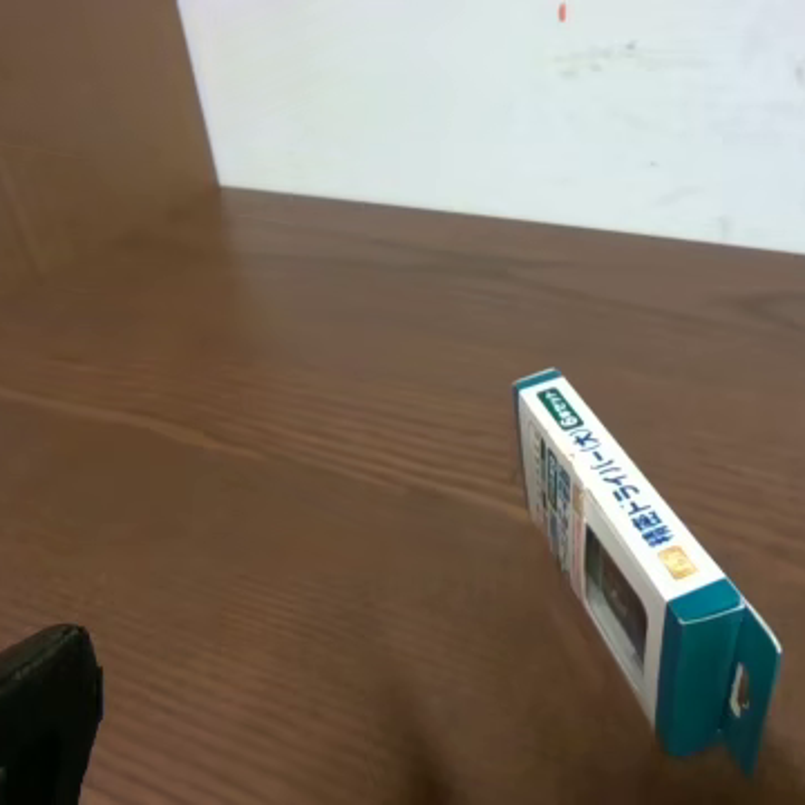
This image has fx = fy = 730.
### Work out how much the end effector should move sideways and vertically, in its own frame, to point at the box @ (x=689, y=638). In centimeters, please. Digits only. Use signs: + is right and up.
(+5.1, -7.9)

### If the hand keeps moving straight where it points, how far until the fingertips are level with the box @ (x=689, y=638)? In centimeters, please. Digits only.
8.6

